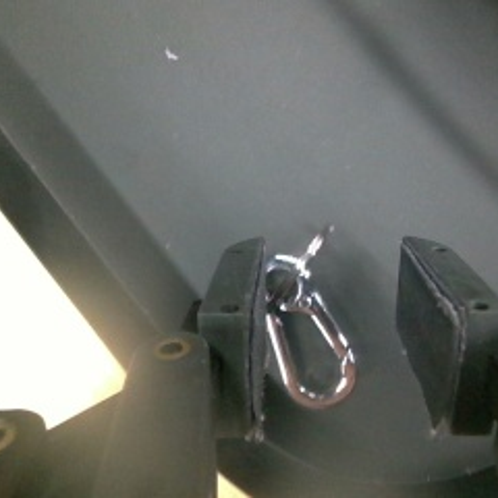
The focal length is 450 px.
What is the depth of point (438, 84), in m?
0.139
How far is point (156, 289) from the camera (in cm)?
14.0
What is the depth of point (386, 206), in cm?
13.9
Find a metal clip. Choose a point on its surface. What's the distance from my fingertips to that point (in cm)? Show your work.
Where the fingertips would meet: at (329, 283), depth ~ 11.2 cm
Metal clip: at (293, 295), depth ~ 13.9 cm
Ahead = object depth - fingertip depth = 13.9 - 11.2 = 2.7 cm
Right of the fingertips ~ -0.9 cm
Down from the fingertips ~ 0.6 cm
Straight-line distance = sqrt(ahead**2 + right**2 + down**2) = sqrt(2.7**2 + (-0.9)**2 + 0.6**2) = 2.9 cm
